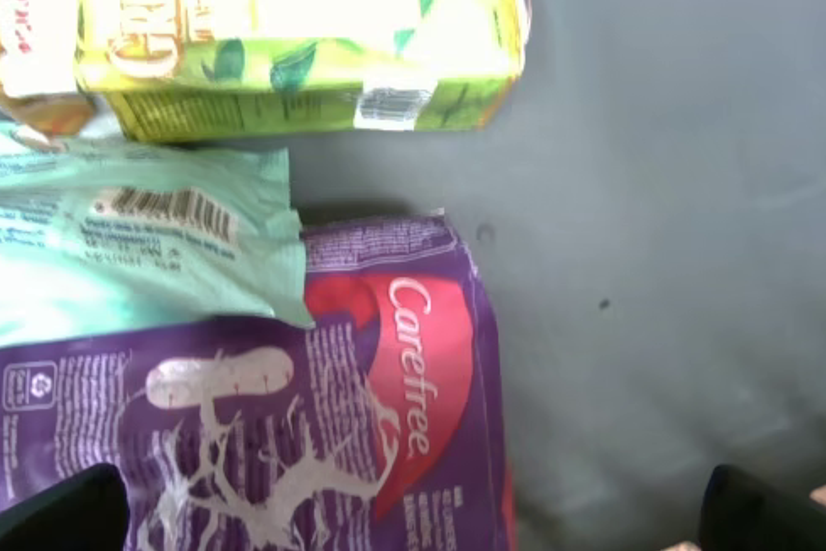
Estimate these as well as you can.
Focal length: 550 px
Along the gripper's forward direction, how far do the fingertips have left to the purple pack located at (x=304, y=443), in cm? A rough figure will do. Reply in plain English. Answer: Along where the gripper points, the separation between its tips and the purple pack located at (x=304, y=443) is 2cm.
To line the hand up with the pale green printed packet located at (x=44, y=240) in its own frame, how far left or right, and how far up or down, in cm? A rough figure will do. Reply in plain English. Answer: The sideways and vertical offset from the gripper's axis to the pale green printed packet located at (x=44, y=240) is 7cm to the left and 4cm up.
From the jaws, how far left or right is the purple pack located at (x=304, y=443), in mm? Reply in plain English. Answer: In the left-right direction, the purple pack located at (x=304, y=443) is displaced from the claw by 20mm to the left.
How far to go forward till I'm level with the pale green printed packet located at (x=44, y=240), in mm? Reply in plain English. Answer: Depth-wise, along the approach, the pale green printed packet located at (x=44, y=240) lies in front of the fingers by 26mm.
